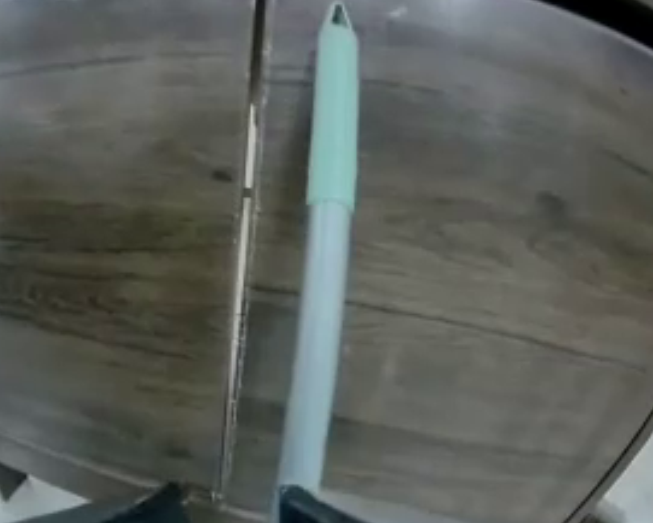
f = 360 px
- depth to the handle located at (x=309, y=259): 0.154 metres.
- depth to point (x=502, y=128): 0.214 metres.
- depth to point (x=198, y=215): 0.231 metres.
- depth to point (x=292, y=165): 0.222 metres.
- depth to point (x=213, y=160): 0.220 metres.
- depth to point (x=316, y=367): 0.145 metres.
